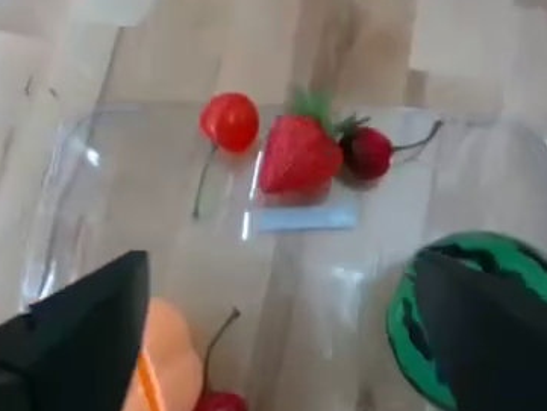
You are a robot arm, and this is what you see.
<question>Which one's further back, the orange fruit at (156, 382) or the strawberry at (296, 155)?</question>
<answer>The strawberry</answer>
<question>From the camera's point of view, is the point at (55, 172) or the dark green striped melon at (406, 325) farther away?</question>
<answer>The point at (55, 172)</answer>
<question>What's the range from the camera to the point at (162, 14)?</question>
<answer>About 24.6 centimetres</answer>
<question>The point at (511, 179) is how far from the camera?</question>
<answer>About 22.3 centimetres</answer>
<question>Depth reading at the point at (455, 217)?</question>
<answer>About 21.9 centimetres</answer>
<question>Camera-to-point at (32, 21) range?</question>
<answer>About 24.5 centimetres</answer>
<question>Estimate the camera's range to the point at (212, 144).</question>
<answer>About 22.8 centimetres</answer>
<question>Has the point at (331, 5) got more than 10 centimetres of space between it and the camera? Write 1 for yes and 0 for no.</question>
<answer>1</answer>
